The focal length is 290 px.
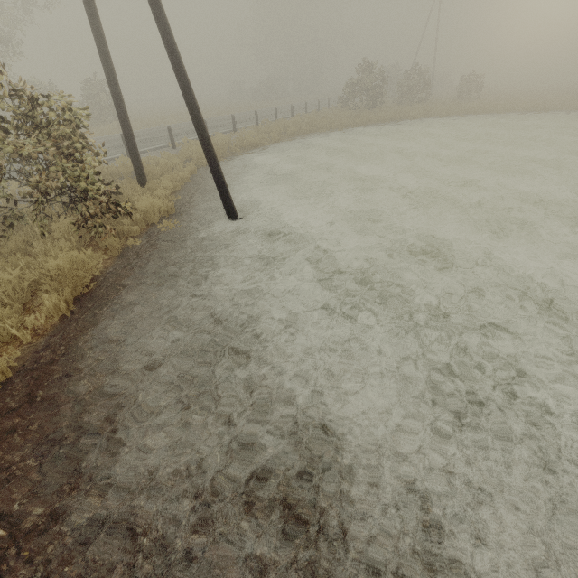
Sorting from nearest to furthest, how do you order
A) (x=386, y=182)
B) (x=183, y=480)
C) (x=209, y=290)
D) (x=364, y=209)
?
(x=183, y=480) < (x=209, y=290) < (x=364, y=209) < (x=386, y=182)

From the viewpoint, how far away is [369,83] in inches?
912

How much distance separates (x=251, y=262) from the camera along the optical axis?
19.2 ft

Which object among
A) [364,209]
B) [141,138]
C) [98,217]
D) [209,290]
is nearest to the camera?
[209,290]

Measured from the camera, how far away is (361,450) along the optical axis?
9.37ft

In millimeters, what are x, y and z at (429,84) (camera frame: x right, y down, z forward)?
(12710, -18514, 26156)

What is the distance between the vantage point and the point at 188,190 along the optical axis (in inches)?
384

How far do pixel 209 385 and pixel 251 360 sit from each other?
594 millimetres

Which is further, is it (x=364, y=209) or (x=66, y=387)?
(x=364, y=209)

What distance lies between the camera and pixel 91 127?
67.8 ft

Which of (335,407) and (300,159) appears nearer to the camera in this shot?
(335,407)

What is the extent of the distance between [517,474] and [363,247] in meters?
4.48

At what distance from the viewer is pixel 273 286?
5152mm

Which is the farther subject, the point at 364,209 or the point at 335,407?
the point at 364,209

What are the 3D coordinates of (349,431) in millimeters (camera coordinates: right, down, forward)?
(626, 1483, 3014)

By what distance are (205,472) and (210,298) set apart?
2.73m

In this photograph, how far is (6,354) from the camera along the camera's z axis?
12.9 ft

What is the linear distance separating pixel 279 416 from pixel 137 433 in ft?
4.89

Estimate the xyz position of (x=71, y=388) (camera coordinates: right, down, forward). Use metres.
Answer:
(-2.61, 1.20, 3.47)
